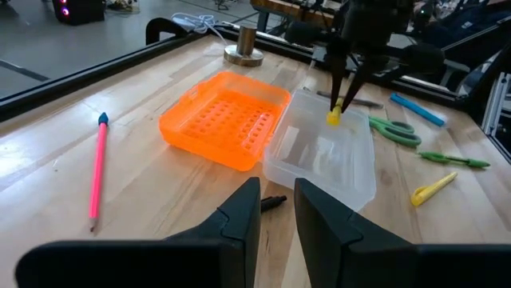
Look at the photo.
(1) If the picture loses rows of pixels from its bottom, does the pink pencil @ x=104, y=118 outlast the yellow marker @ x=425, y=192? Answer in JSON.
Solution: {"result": "yes"}
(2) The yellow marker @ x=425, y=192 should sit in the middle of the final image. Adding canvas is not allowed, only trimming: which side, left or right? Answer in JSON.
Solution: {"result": "left"}
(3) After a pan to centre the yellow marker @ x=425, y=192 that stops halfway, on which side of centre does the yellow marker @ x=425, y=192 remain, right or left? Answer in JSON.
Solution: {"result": "right"}
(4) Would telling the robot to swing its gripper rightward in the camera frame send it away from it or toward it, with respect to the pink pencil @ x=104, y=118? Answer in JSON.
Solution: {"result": "away from it"}
